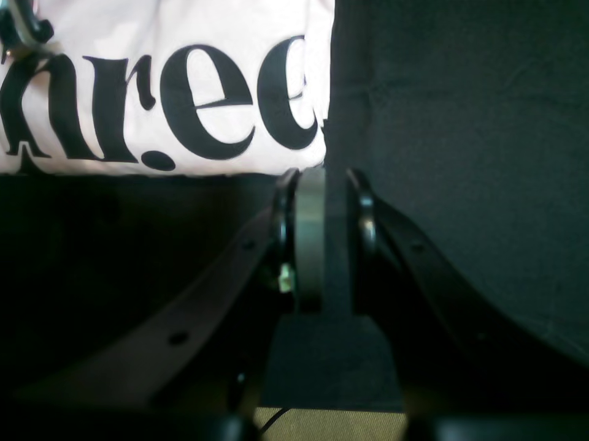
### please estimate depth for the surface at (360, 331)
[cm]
Depth: 22.7 cm.

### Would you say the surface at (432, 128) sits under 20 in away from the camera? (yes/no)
Yes.

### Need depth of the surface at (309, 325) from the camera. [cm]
The depth is 22.8 cm.

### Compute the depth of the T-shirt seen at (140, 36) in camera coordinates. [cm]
It's 20.1 cm away.

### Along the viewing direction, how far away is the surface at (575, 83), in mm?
About 196 mm.

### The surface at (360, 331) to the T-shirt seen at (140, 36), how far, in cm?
About 22.6 cm.

